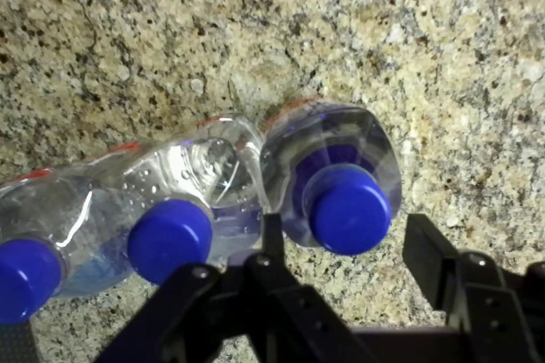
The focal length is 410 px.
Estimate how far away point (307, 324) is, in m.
0.089
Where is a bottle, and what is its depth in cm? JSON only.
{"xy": [316, 191], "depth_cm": 14.9}
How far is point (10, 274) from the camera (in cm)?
15.3
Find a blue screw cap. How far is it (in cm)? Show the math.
Location: (172, 232)
Edge pixels: (129, 258), (208, 218)
Apparent span = sqrt((208 - 129)**2 + (258 - 218)**2) = 89 px
True span ~ 3.2 cm
Depth = focal length * true span / apparent span = 410 * 3.2 / 89 = 14.7 cm
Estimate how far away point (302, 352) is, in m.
0.084
